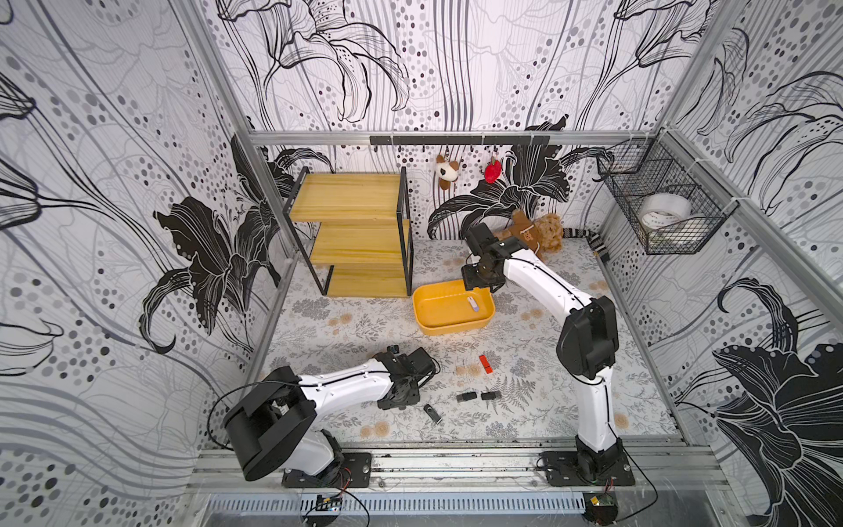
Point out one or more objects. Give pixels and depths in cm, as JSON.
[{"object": "black silver swivel usb drive", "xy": [435, 416], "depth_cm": 82.8}, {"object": "black usb drive clear cap", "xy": [460, 398], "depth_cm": 86.1}, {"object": "black connector box", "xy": [601, 507], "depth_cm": 72.6}, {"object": "wooden shelf with black frame", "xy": [364, 219], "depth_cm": 80.7}, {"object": "black hanging rail", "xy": [535, 141], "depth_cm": 92.8}, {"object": "striped black white object", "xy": [595, 240], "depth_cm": 123.1}]
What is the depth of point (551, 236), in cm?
113.1
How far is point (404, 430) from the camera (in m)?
0.82
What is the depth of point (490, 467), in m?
0.77
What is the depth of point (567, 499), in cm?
71.8
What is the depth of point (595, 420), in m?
0.61
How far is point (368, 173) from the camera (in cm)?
105.6
